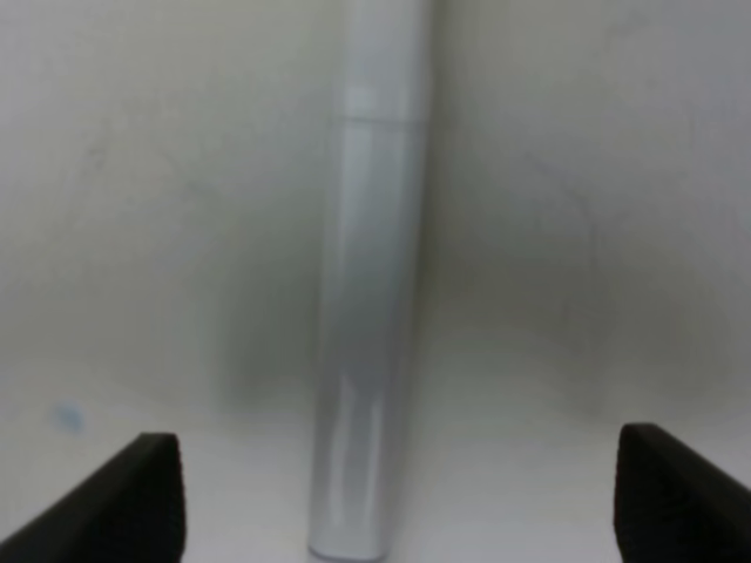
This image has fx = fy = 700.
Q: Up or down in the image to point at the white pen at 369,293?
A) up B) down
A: A)
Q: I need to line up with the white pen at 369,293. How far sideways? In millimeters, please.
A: left by 6 millimetres
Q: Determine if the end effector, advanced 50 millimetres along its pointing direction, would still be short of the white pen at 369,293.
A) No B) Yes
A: A)
